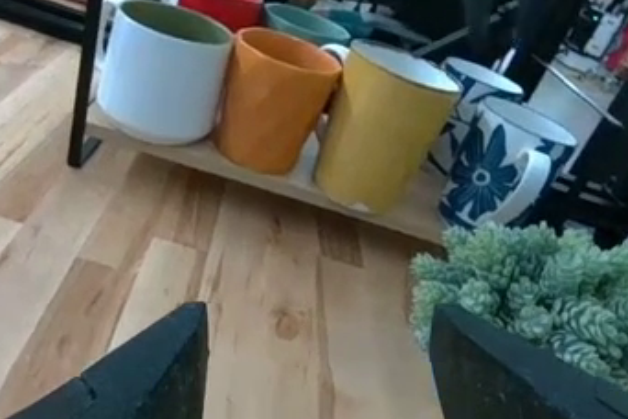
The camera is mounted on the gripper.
**How much more must the gripper move forward for its fingers to be level with the yellow mug seen at (399, 94) (metres)?**
About 0.363 m.

**How much more must the gripper move forward for its fingers to be level with the blue-flowered mug seen at (513, 147) (metres)?**
About 0.371 m.

**How much more must the gripper move forward for its fingers to be level with the thin wooden tray seen at (410, 219) (metres)?**
About 0.399 m.

**How much more must the gripper move forward for its fingers to be level with the orange mug seen at (283, 74) (metres)?**
About 0.364 m.

**Figure out whether the yellow mug seen at (399, 94) lies left or right of the hand.**
Right.

**Does aligning the hand with the blue-flowered mug seen at (513, 147) involve moving right? Yes or no?**
Yes.

**Aligning with the orange mug seen at (283, 74). Lateral correction? Vertical correction (metres)?**
Left by 0.004 m, up by 0.011 m.

**Say whether the arm needs to shift left or right to align with the thin wooden tray seen at (410, 219).**
Right.

